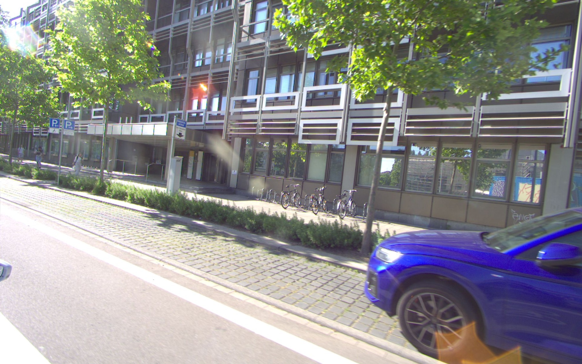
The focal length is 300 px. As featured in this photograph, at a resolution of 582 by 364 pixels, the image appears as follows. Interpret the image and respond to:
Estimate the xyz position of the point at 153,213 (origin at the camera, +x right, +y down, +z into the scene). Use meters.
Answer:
(-4.18, 0.67, 9.00)

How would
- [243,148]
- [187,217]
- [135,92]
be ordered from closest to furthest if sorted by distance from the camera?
1. [187,217]
2. [135,92]
3. [243,148]

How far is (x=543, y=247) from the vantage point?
267cm

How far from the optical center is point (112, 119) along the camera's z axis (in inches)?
1062

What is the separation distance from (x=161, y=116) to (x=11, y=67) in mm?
9528

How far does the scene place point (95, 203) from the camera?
10.3 meters

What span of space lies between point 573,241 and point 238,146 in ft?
55.4

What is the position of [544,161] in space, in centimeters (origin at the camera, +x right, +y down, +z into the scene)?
(875, -95, 1036)

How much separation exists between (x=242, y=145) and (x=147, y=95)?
250 inches

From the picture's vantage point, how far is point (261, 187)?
56.1 ft

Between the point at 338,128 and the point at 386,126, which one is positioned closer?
the point at 386,126

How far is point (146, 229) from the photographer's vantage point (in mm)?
7221

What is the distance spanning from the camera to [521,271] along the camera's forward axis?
8.65 feet

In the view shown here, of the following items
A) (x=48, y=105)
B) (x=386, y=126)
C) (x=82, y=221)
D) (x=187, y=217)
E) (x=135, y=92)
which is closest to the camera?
(x=386, y=126)

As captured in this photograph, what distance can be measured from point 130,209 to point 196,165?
15955 millimetres

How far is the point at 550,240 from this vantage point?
2.68 m

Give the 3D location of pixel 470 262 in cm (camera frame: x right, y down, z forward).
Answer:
(171, 67, 287)

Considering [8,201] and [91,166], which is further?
[91,166]

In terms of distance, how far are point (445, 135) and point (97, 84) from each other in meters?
13.2

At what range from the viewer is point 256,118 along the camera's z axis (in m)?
16.1

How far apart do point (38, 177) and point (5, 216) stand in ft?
35.1

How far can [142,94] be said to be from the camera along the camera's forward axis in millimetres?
12819
